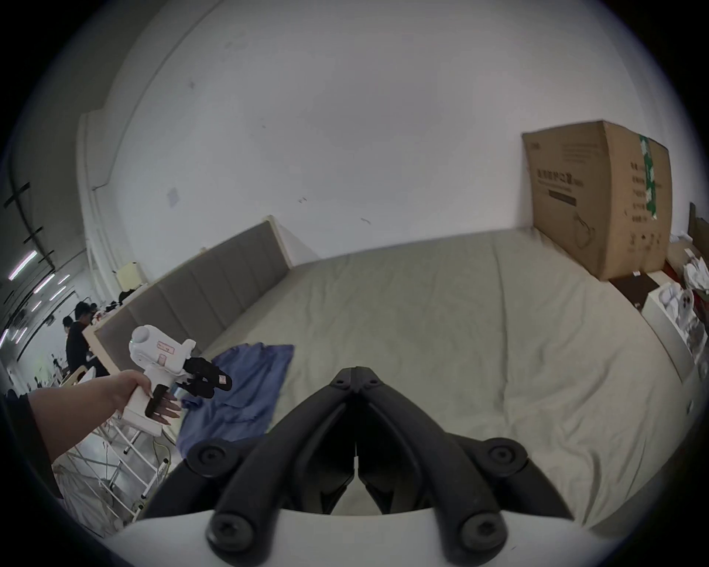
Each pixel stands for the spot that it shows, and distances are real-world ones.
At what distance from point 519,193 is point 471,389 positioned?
40.66 inches

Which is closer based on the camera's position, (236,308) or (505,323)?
(505,323)

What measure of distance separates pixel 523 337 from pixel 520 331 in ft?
0.066

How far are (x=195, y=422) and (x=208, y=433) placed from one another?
0.075 m

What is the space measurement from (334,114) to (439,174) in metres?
0.624

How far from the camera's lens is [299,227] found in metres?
1.247

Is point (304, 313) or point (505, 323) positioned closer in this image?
point (505, 323)

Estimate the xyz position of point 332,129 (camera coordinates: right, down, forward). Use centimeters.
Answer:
(-11.3, -80.6, 90.3)

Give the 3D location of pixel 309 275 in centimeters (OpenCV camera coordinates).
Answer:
(-24.3, -4.6, 110.8)

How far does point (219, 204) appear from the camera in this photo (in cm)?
131.6

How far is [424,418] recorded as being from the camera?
0.063 m

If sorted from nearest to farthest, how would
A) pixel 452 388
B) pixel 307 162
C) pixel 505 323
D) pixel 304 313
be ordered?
pixel 452 388, pixel 505 323, pixel 304 313, pixel 307 162

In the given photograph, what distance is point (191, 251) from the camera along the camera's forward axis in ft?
5.512

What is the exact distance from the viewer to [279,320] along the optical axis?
76.3 centimetres

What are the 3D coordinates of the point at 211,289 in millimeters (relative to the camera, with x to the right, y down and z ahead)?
(-645, 25, 808)

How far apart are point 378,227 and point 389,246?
4.63 inches

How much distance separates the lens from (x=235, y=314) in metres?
0.913

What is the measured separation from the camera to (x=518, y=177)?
75.6 centimetres

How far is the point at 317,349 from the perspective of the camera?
55.3cm

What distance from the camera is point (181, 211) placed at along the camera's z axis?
1.454 metres

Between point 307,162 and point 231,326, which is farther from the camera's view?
point 307,162

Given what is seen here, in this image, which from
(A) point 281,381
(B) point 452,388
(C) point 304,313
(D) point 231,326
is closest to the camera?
(B) point 452,388

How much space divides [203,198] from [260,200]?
637 millimetres
